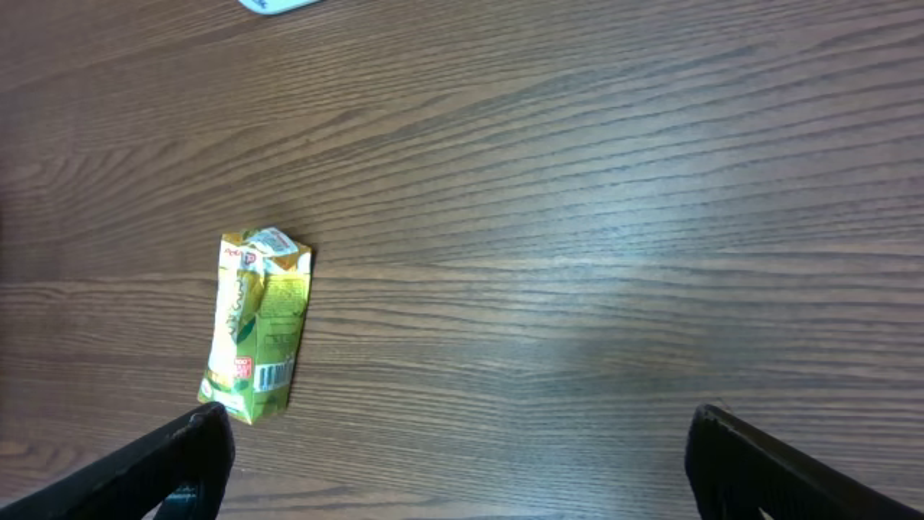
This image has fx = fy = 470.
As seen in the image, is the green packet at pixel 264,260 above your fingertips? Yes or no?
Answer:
Yes.
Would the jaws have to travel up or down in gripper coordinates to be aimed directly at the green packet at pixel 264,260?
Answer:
Move the gripper down.
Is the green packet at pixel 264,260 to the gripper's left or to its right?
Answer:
Left, as far as I can tell.
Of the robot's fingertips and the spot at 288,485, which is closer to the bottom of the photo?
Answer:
The spot at 288,485 is closer to the bottom edge than the robot's fingertips.
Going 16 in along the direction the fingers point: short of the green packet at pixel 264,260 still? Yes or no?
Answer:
No
